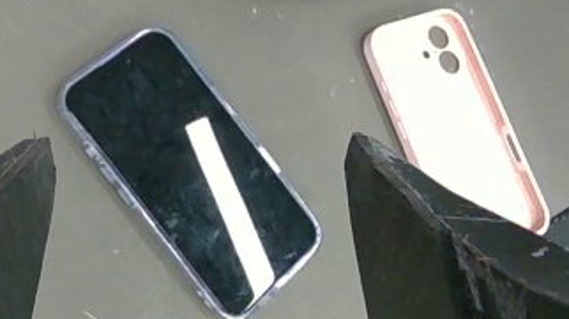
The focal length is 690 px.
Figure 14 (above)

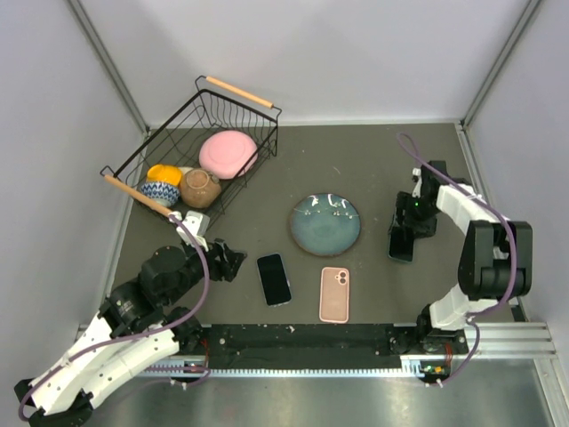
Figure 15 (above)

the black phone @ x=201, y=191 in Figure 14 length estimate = 0.15 m.
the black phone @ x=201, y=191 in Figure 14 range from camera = 0.35 m.
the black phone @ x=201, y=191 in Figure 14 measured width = 0.07 m.
